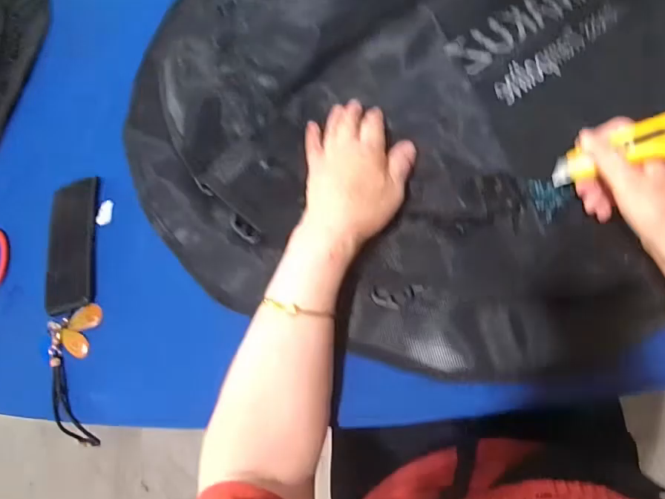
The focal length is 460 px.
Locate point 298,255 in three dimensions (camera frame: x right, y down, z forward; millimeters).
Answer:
(-29, 5, 381)

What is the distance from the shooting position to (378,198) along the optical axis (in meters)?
0.396

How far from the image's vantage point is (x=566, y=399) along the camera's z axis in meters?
0.385

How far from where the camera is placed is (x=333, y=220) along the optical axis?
38.0cm

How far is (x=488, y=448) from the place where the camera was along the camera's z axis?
39.7 centimetres

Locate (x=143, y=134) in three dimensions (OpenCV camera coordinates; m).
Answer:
(-0.241, -0.141, 0.519)

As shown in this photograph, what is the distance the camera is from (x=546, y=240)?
1.303 feet

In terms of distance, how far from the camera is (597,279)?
0.384 m

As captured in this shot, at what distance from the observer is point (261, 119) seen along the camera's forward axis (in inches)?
19.41

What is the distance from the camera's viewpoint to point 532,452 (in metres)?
0.376

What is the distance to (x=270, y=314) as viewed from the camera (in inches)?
14.43

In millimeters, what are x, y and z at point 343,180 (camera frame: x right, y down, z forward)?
(9, -61, 404)
